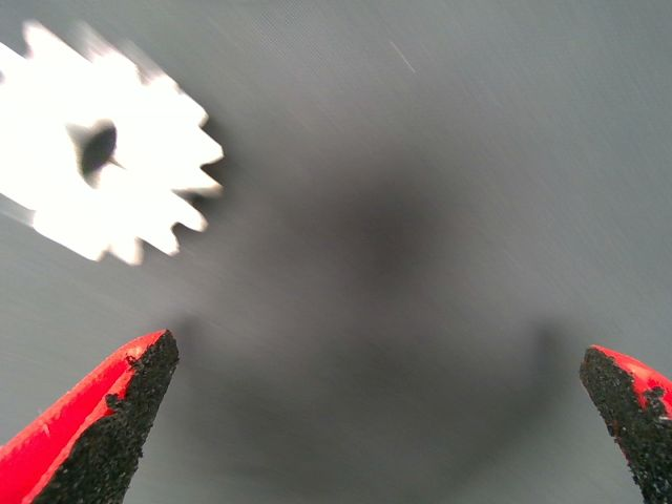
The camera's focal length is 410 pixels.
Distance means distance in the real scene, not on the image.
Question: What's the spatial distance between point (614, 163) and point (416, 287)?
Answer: 7 centimeters

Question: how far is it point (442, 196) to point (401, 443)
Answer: 8 centimeters

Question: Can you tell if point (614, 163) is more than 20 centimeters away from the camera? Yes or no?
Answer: no

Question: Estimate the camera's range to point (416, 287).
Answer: 12 centimeters

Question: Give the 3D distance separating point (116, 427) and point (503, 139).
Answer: 12 centimeters

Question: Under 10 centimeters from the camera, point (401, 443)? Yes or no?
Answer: no

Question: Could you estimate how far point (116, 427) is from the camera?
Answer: 7 centimeters

